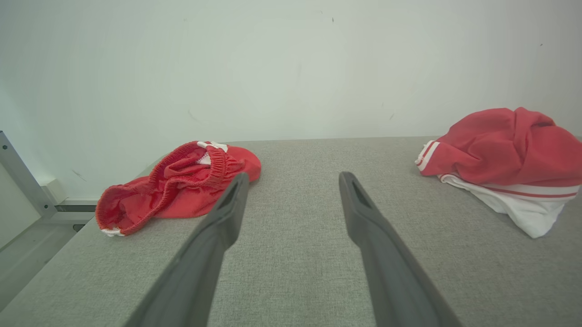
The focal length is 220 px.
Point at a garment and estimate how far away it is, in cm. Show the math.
Position in the image: (176, 193)
Edge pixels: (160, 161), (192, 216)
Apparent size = √((192 − 160)² + (216 − 161)²) = 64 px
True size ≈ 8.1 cm
Depth = focal length × true size ÷ apparent size = 220 × 8.1 ÷ 64 = 27.8 cm
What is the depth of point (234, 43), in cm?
56.1
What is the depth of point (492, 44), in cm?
55.3
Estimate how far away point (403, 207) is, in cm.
28.1
